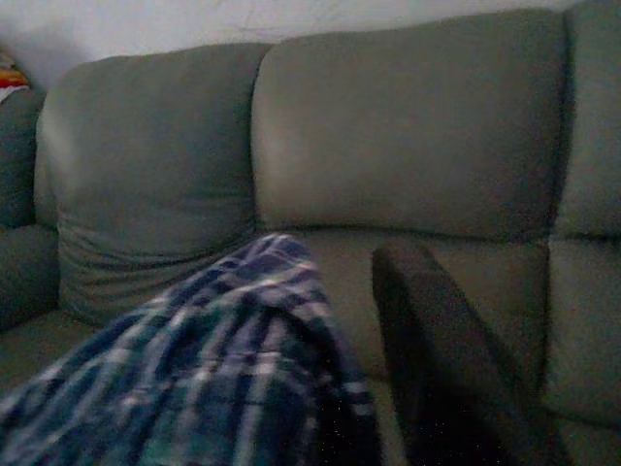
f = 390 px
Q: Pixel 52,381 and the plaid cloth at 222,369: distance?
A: 0.046 metres
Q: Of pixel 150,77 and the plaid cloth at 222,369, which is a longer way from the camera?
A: pixel 150,77
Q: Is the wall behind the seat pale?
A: Yes, it is.
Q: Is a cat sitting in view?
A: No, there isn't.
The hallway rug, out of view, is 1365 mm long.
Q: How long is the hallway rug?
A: 1365 mm.
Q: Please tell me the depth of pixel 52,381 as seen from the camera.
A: 0.095 metres
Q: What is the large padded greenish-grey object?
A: A sofa.
